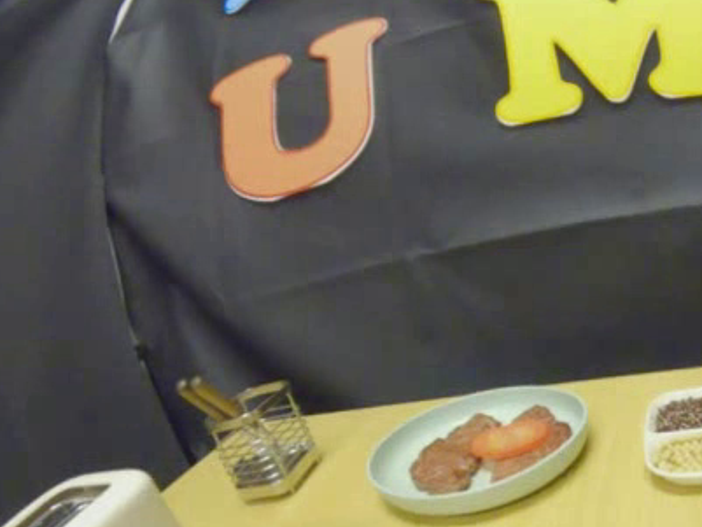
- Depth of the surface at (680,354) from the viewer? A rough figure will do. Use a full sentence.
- Seen from the camera, the surface at (680,354) lies at a depth of 61 centimeters.
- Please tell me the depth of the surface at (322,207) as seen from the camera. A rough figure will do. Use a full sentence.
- The surface at (322,207) appears at a camera distance of 85 centimeters.
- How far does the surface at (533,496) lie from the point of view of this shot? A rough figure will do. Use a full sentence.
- The camera is separated from the surface at (533,496) by 37 centimeters.
